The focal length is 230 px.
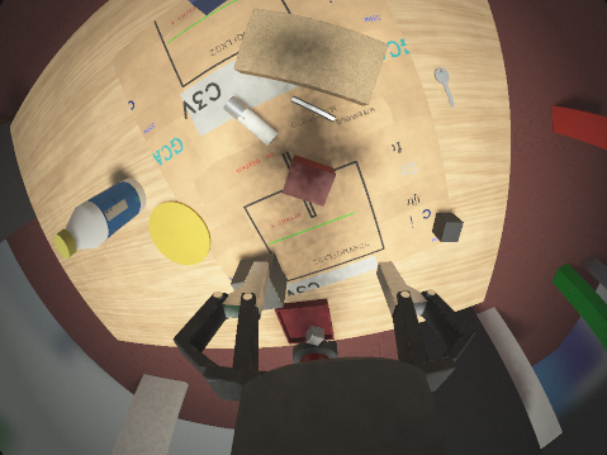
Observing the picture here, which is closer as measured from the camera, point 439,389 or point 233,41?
point 233,41

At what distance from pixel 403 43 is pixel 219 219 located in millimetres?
312

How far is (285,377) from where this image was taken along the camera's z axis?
50 millimetres

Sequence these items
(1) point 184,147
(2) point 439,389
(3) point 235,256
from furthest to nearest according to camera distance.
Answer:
(2) point 439,389
(3) point 235,256
(1) point 184,147

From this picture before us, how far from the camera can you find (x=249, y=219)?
0.293 metres

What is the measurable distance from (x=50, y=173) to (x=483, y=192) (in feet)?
2.490

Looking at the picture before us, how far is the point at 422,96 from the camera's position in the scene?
215 mm

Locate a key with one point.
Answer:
[444,80]

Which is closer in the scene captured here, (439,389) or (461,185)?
(461,185)

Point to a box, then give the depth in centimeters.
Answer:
(311, 55), 17.7 centimeters

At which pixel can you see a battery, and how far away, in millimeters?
(250,121), 220 millimeters

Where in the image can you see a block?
(309, 180)

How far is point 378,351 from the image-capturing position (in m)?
1.663

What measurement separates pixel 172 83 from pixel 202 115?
0.061m

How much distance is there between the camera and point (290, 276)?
334 mm

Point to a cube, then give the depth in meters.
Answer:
[447, 227], 0.258 meters

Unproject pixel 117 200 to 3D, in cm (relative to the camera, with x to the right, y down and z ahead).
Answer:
(-23.1, -3.3, 22.5)

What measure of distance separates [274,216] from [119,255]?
1.015 feet

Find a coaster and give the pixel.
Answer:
(179, 233)

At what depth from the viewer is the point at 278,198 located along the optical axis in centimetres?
27.9

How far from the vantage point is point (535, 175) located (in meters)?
0.937

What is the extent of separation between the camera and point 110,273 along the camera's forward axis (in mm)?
358

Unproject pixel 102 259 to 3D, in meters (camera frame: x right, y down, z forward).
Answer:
(-0.401, 0.063, 0.343)
